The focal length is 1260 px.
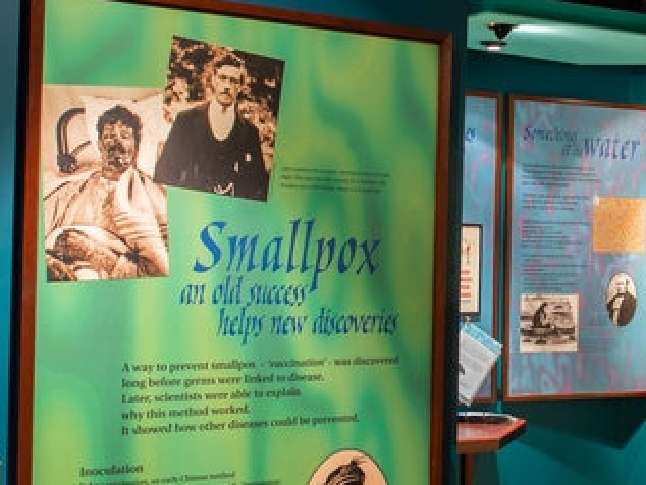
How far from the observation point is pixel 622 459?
21.4 ft

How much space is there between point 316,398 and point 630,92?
14.5ft

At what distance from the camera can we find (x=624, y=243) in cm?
648

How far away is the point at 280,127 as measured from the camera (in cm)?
259

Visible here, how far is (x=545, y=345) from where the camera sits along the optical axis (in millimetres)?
6335

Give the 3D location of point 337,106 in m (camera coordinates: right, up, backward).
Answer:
(0.04, 0.28, -2.65)

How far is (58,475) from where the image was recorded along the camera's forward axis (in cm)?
241

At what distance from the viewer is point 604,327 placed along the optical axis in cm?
642

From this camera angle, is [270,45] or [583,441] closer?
[270,45]

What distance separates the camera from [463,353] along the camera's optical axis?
556 cm

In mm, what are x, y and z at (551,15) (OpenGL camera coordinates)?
(983, 985, -5423)

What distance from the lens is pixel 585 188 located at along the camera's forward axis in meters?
6.42

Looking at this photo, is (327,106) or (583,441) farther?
(583,441)

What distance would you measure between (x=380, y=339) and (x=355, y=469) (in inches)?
11.0

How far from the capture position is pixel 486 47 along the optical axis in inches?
241

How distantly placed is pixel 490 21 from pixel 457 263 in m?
2.82

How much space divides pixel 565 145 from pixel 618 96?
46 centimetres

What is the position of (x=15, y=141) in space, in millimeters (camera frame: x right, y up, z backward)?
(-530, 175, -2425)

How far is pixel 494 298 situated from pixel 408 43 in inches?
145

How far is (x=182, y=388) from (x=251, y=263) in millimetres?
275
